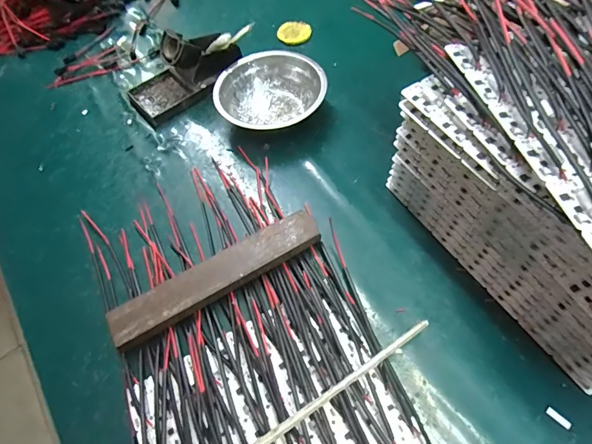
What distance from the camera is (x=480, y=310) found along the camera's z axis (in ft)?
1.101

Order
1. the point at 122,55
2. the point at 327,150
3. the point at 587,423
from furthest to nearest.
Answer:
the point at 122,55 > the point at 327,150 > the point at 587,423

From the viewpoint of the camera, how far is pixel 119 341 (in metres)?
0.316

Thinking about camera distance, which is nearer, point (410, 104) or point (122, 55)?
point (410, 104)

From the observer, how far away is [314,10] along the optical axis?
0.570 m

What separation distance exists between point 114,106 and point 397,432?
47.8 cm

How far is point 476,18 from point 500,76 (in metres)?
0.064

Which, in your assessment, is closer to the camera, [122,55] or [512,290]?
[512,290]

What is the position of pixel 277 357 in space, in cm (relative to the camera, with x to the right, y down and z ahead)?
(-1.5, 11.6, 32.8)

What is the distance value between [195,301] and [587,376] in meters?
0.315

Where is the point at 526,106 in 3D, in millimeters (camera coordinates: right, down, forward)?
(151, -76, 252)

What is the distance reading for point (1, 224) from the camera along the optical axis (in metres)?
0.411

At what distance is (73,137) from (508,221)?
0.477 meters

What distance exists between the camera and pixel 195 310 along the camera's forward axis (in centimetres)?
34.0

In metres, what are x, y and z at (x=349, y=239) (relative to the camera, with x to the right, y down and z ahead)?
(0.052, 0.017, 0.373)

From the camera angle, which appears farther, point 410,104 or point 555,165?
point 410,104

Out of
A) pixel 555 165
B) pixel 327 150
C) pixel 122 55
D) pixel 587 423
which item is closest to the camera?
pixel 555 165

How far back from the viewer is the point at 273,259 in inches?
13.76

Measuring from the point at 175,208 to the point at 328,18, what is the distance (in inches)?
14.05

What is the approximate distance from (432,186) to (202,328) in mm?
239

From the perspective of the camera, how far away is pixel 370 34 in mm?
509

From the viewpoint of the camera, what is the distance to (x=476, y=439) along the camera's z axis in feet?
0.942

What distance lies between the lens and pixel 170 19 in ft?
1.921
